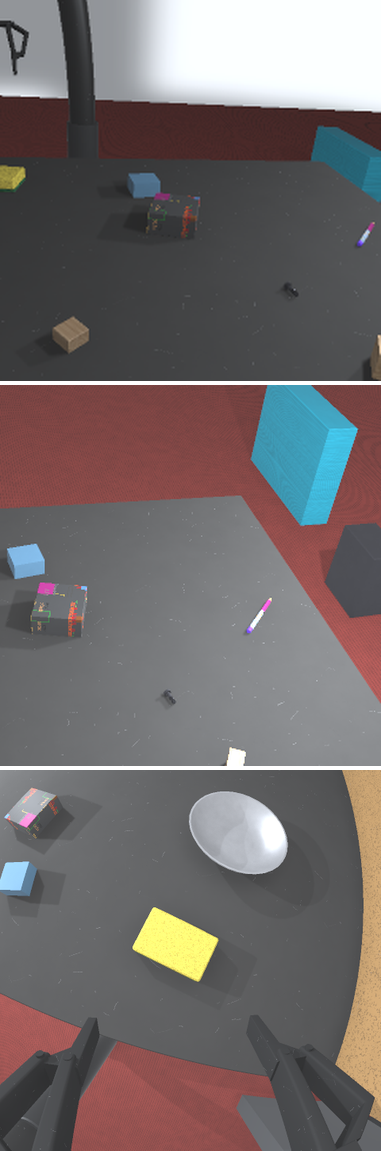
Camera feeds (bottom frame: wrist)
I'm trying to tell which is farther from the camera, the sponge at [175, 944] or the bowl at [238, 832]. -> the bowl
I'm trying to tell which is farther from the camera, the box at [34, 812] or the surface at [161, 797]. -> the surface at [161, 797]
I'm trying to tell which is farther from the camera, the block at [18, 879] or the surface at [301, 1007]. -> the surface at [301, 1007]
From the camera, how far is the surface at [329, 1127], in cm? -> 80.3 centimetres
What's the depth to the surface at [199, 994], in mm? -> 339 millimetres
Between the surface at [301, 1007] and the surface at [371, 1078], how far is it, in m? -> 0.184 metres
